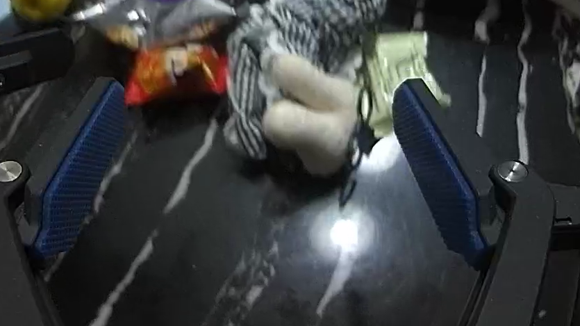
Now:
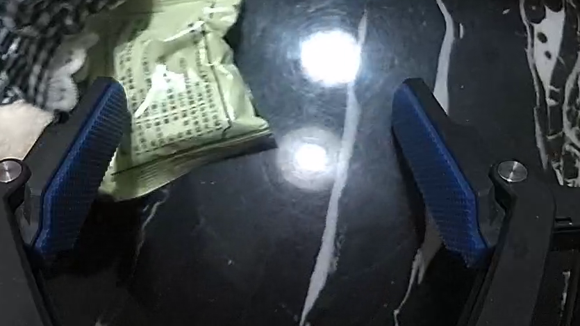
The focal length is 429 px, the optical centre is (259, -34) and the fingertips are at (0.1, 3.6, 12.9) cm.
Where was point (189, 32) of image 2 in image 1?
[408, 56]
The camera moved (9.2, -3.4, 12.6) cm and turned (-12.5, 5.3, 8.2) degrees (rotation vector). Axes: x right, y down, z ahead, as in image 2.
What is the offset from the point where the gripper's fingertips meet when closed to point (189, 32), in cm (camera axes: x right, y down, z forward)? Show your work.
Same point in image 1: (408, 56)
Lens distortion: too large to triangulate
Depth ≈ 13.4 cm
Right of the camera = (x − centre x) × depth / focal length = (189 − 259) × 13.4 / 429 = -2.2 cm
Down from the camera = (y − centre y) × depth / focal length = (32 − (-34)) × 13.4 / 429 = 2.1 cm
From the fingertips = (right, down, depth) − fingertips = (-2.2, 2.1, 13.4) − (0.1, 3.6, 12.9) = (-2.3, -1.5, 0.5) cm
Between the fingers? maybe
